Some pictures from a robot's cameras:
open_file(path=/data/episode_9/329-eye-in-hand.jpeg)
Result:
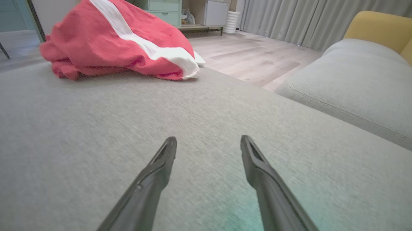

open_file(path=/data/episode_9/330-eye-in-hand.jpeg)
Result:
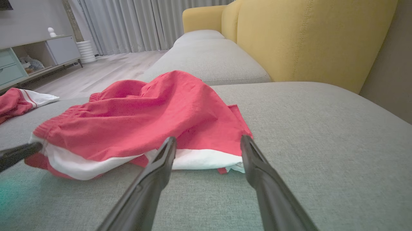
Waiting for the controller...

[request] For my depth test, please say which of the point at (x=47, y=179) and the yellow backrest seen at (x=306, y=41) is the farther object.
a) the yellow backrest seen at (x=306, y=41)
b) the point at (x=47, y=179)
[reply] a
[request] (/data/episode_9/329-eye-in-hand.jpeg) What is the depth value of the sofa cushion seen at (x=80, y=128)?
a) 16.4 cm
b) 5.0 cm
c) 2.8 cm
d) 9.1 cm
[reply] a
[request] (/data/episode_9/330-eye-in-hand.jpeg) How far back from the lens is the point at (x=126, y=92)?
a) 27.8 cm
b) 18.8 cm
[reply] a
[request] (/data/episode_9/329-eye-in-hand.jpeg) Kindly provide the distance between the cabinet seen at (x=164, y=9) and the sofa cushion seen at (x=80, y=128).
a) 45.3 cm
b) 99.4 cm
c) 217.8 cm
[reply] c
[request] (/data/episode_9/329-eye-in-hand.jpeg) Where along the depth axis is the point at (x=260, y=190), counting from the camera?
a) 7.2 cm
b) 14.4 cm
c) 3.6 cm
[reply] a
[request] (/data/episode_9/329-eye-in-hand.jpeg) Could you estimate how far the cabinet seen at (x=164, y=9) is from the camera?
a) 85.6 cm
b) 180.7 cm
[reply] b
